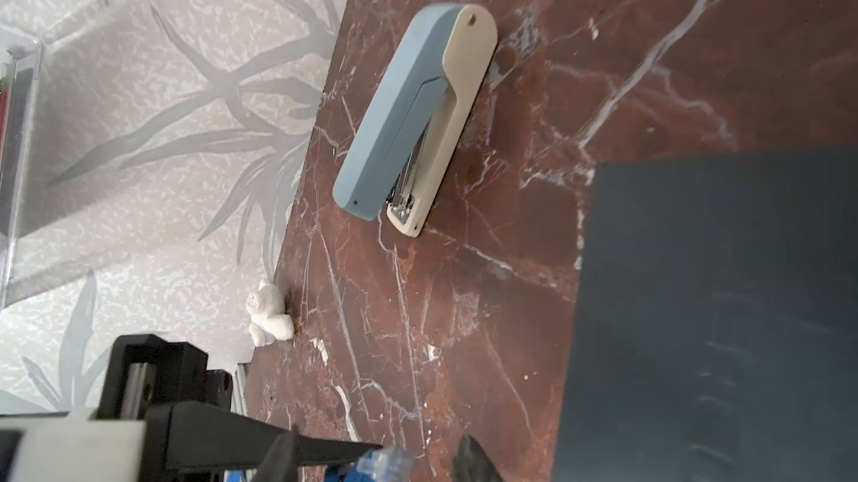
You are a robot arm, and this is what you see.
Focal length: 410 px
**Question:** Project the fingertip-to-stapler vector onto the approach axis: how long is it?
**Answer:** 20.7 cm.

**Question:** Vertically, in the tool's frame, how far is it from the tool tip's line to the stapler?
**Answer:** Up 1.0 cm.

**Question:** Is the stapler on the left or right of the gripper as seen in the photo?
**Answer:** Right.

